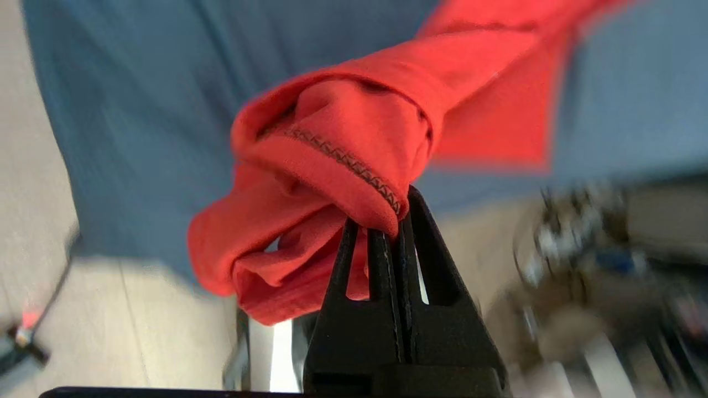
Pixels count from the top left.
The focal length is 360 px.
point (142, 230) distance from lens	32.2 centimetres
point (678, 228) camera depth	118.6 centimetres
larger camera distance point (334, 36) or point (456, 200)	Point (456, 200)
estimated depth of point (493, 196)	48.9 centimetres
